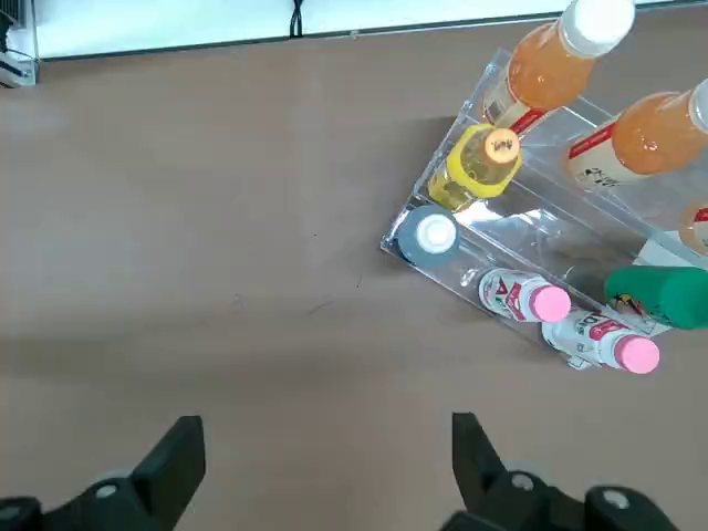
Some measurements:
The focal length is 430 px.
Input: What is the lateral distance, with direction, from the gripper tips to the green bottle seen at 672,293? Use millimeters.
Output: 329 millimeters to the right
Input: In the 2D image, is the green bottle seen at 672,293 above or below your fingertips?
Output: above
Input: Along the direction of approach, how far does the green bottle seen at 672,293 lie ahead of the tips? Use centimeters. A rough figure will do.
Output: about 28 centimeters
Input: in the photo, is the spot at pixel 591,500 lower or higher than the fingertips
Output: lower
